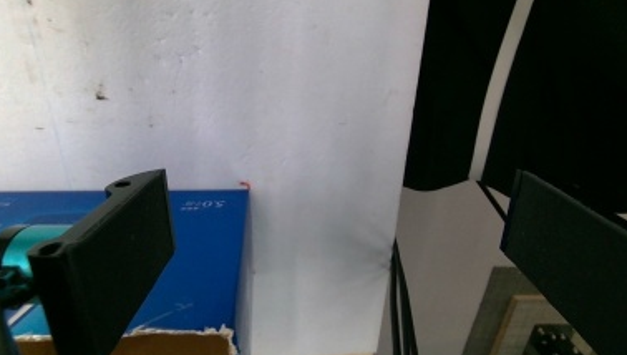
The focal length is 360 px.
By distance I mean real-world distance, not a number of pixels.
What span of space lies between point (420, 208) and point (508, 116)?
0.772 m

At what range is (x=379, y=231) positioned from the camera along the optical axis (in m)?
0.359

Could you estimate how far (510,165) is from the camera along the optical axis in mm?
389

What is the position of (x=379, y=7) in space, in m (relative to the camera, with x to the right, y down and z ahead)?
(0.050, -0.131, 0.279)

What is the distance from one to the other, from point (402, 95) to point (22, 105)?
1.005 feet

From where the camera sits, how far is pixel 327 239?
355 mm

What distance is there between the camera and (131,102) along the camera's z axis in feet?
0.934

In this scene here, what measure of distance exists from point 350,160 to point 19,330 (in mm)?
251

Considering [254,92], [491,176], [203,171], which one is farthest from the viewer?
[491,176]

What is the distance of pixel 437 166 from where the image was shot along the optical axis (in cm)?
40.0

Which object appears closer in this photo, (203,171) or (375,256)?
(203,171)

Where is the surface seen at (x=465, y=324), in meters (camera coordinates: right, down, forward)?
(0.555, 0.538, 1.322)

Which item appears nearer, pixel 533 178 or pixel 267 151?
pixel 533 178

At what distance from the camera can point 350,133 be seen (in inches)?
12.42

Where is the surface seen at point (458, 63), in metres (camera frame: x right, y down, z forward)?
(0.136, -0.107, 0.340)

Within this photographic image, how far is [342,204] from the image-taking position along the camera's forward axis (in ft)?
1.124

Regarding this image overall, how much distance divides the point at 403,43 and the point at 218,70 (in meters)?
0.150

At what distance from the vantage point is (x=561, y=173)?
0.371 metres

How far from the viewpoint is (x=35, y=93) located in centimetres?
27.4

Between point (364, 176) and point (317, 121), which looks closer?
point (317, 121)

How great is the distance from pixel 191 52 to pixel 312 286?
251 millimetres

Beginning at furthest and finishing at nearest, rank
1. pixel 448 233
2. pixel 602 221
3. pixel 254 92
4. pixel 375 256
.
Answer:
1. pixel 448 233
2. pixel 375 256
3. pixel 254 92
4. pixel 602 221

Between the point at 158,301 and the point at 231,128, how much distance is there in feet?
0.510
